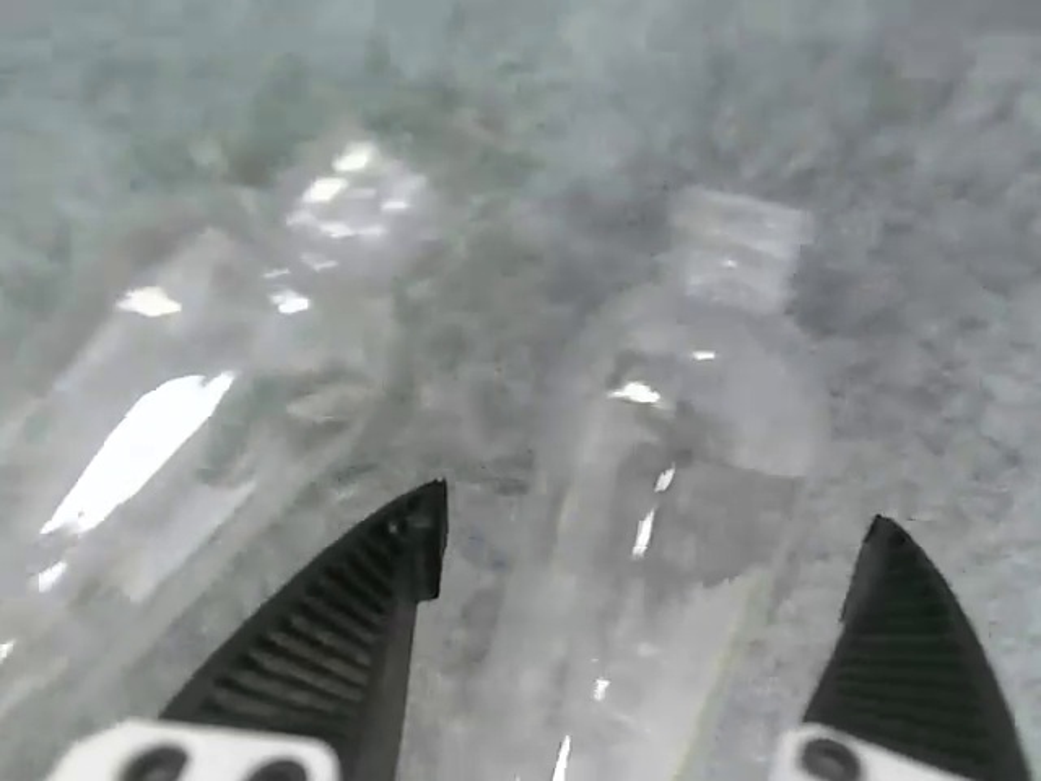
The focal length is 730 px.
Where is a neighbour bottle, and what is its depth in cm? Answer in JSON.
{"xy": [196, 375], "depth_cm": 13.2}
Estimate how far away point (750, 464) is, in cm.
14.7
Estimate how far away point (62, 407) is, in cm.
13.2
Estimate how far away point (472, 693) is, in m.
0.161
